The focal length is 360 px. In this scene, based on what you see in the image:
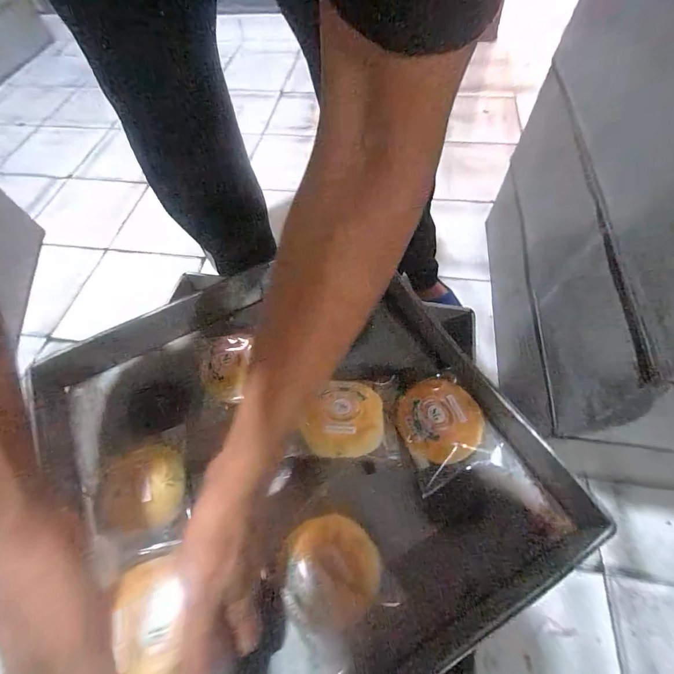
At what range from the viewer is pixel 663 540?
2.031 ft

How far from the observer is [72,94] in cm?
159.4

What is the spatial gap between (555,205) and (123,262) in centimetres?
108.7

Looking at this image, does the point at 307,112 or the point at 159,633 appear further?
the point at 307,112

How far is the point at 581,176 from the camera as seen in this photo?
526 mm

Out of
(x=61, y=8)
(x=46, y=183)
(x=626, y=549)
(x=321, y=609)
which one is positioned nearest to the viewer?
(x=321, y=609)

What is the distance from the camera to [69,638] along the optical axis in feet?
0.698

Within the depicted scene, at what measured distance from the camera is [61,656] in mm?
208

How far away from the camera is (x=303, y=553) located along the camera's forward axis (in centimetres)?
32.9

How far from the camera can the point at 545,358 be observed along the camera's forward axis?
0.569 metres

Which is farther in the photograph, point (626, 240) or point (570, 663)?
point (570, 663)

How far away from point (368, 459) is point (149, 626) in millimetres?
232

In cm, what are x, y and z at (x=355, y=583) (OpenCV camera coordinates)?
(1.6, 21.8, 31.9)

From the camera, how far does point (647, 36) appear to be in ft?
1.399

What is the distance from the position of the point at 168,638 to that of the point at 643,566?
747mm

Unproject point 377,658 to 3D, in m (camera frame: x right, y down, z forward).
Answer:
(0.035, 0.279, 0.312)

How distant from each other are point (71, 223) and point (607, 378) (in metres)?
1.582

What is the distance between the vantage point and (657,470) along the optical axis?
23.15 inches

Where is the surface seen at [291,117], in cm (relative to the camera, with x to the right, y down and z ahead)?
(-16.9, -81.7, 134.2)

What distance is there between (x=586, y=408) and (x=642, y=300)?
151 mm

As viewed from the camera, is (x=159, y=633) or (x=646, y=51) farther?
(x=646, y=51)

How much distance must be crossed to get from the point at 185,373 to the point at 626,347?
0.528 metres

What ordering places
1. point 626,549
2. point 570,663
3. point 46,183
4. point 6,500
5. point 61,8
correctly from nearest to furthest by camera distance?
point 6,500, point 61,8, point 570,663, point 626,549, point 46,183
